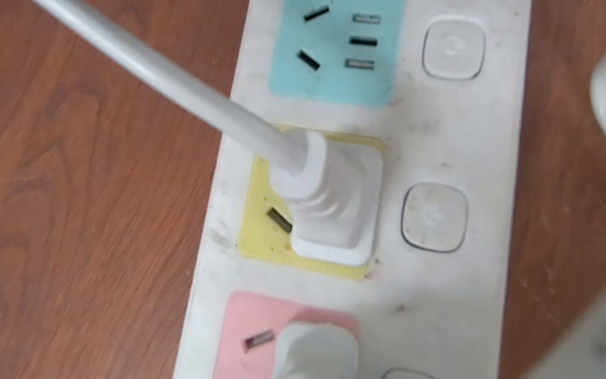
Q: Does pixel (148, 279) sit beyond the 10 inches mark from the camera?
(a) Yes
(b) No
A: (b)
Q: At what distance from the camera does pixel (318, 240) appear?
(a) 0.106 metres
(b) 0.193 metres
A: (a)
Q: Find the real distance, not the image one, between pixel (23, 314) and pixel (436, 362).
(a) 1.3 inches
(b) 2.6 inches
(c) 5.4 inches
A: (c)
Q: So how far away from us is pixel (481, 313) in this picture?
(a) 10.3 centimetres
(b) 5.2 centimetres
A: (a)
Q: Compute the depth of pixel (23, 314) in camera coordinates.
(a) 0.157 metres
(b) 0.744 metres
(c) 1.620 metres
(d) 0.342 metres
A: (a)
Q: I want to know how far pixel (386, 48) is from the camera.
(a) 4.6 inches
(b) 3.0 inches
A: (a)
